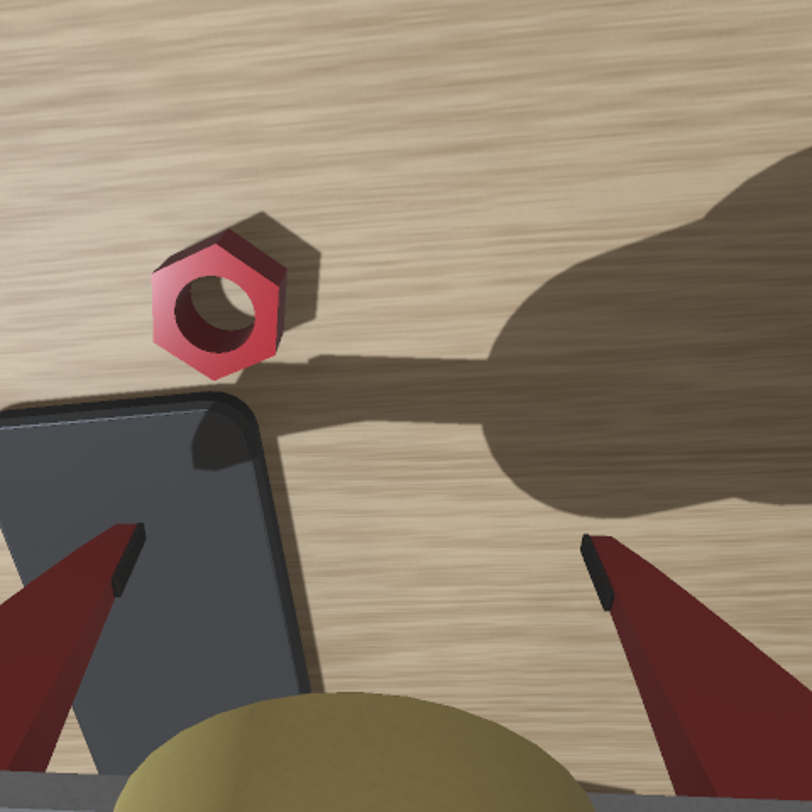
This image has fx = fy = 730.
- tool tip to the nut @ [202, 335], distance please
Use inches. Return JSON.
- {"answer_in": 2.2}
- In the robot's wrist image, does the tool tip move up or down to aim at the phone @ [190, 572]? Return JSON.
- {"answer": "down"}
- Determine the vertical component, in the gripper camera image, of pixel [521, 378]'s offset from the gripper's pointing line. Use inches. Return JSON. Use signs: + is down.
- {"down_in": -1.0}
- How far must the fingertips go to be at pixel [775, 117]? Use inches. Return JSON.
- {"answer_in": 4.5}
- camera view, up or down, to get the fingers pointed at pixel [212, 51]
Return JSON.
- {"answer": "up"}
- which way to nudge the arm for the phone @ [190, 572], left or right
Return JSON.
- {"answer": "left"}
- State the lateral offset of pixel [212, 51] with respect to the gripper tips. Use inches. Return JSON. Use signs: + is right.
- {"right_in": -1.2}
